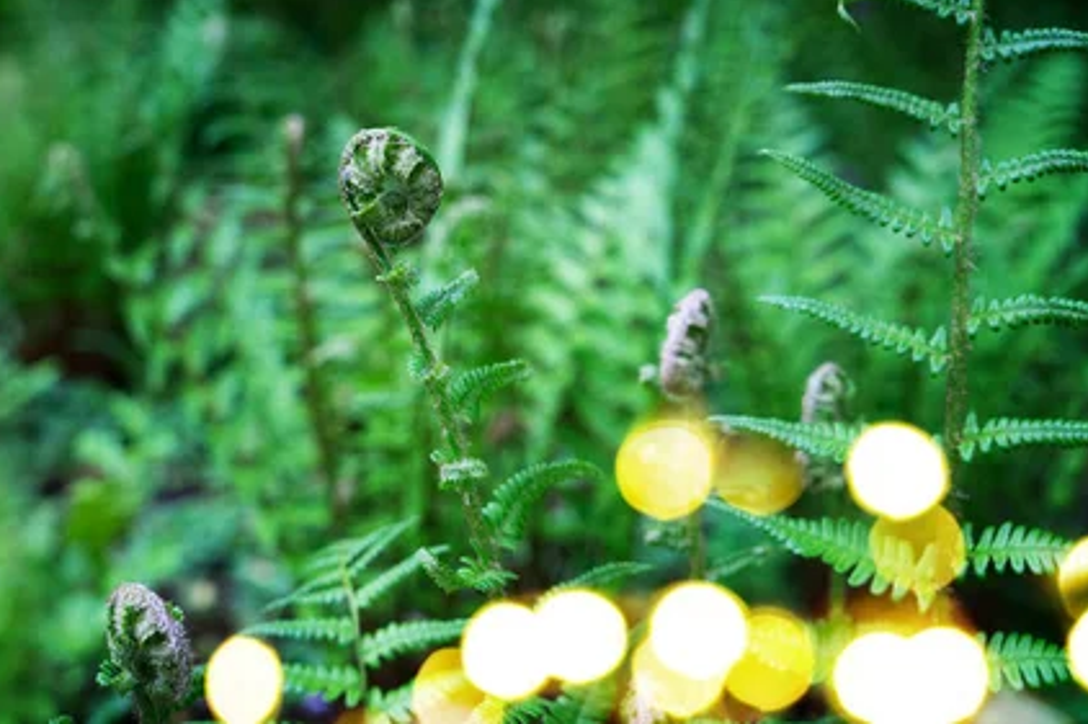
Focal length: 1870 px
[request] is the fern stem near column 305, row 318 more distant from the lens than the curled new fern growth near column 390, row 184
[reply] yes
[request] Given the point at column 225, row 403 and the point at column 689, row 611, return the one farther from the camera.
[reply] the point at column 225, row 403
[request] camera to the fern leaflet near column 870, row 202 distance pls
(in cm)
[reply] 66.3 cm
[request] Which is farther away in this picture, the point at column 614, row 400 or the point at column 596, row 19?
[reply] the point at column 596, row 19
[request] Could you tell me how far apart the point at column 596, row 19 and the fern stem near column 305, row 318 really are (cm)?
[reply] 43.1 cm
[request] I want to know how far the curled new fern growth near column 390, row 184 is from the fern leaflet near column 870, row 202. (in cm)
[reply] 17.3 cm
